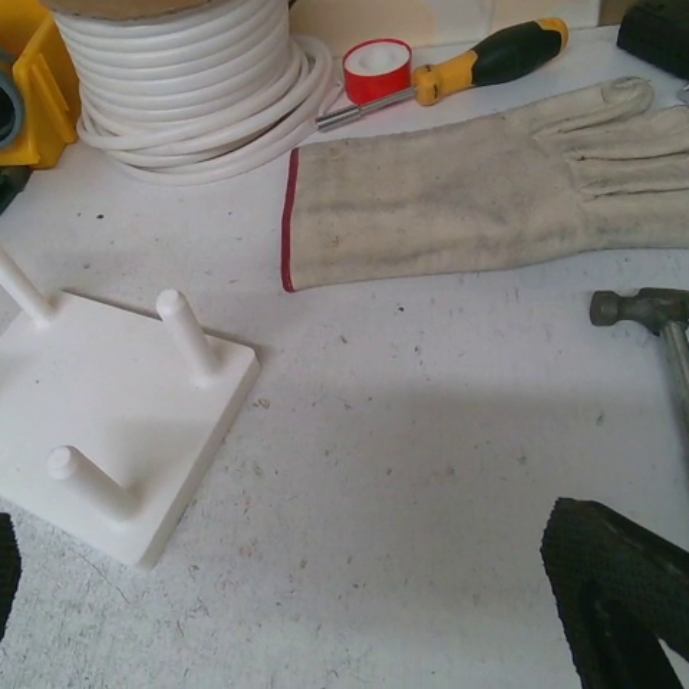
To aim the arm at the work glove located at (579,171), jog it 16.8 centimeters to the right and 1.9 centimeters up.
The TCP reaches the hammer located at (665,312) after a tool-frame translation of 18.3 centimeters to the right, 3.1 centimeters down and 16.9 centimeters forward.
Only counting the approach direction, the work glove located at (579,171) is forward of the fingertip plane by 24.7 centimeters.
